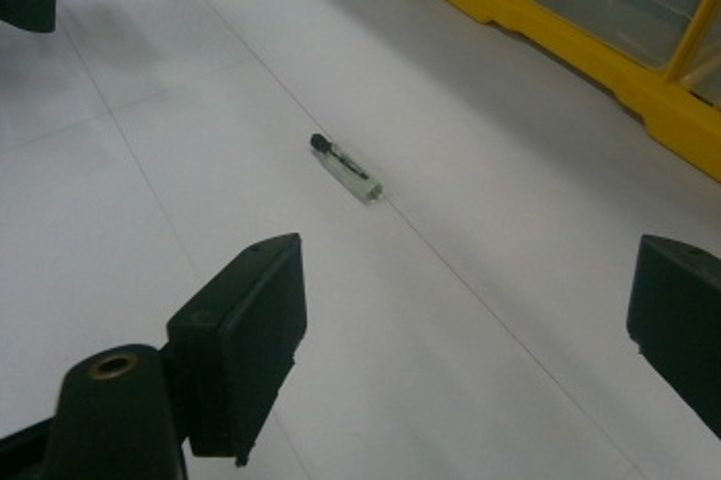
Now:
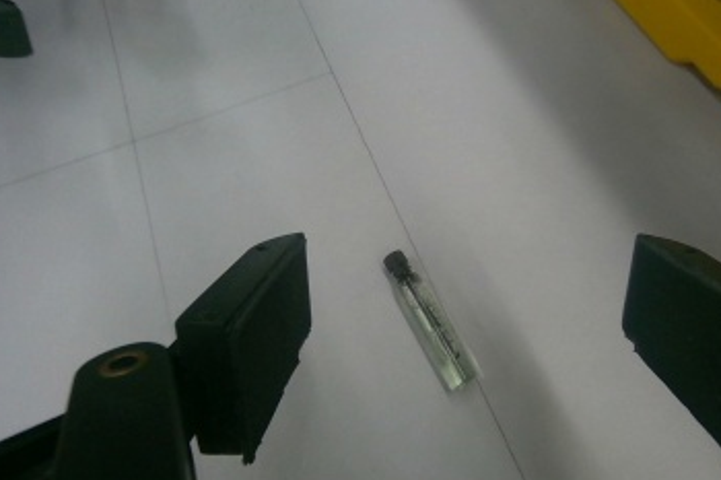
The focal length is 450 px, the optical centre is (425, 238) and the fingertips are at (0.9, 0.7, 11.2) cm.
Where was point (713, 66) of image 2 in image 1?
[502, 16]
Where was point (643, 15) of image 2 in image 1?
[458, 0]
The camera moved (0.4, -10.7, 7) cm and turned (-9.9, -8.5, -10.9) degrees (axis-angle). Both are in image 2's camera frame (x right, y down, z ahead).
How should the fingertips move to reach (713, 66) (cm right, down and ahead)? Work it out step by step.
In image 1: (502, 16)
Lens distortion: small
Without the rotation = (502, 16) rotated by (9.9, 8.5, 10.9) degrees = (642, -75)
Disparity in y = -75 − 66 = -141 px
Pixels from centre = -75 − 238 = -313 px
Depth = (focal length × move down − pixels from centre × move ahead) / disparity = (450 × (-10.7) − (-313) × 7) / (-141) = (-4815 − (-2191)) / (-141) = -2624 / (-141) = 18.6 cm
Right of the camera = (x − centre x) × depth / focal length = (713 − 425) × 18.6 / 450 = 11.9 cm
Down from the camera = (y − centre y) × depth / focal length = (66 − 238) × 18.6 / 450 = -7.1 cm
From the fingertips = (right, down, depth) − fingertips = (11.9, -7.1, 18.6) − (0.9, 0.7, 11.2) = (11.0, -7.8, 7.4) cm
Between the fingers? no
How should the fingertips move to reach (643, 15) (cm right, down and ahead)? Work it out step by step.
In image 1: (458, 0)
Lens distortion: small
Without the rotation = (458, 0) rotated by (9.9, 8.5, 10.9) degrees = (594, -101)
Disparity in y = -101 − 15 = -116 px
Pixels from centre = -101 − 238 = -339 px
Depth = (focal length × move down − pixels from centre × move ahead) / disparity = (450 × (-10.7) − (-339) × 7) / (-116) = (-4815 − (-2373)) / (-116) = -2442 / (-116) = 21.1 cm
Right of the camera ≈ 10.4 cm
Down from the camera ≈ -10.6 cm
From the fingertips = (right, down, depth) − fingertips = (10.4, -10.6, 21.1) − (0.9, 0.7, 11.2) = (9.5, -11.3, 9.9) cm
Between the fingers? no
